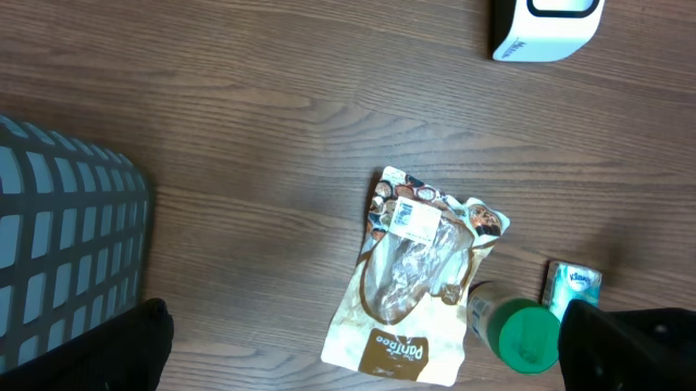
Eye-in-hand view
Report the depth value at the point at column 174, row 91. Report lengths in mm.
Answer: around 376 mm
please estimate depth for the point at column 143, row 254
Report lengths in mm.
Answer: around 357 mm
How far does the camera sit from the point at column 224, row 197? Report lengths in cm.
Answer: around 38.5 cm
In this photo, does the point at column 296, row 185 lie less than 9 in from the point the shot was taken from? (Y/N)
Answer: N
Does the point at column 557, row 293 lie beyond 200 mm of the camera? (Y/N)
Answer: Y
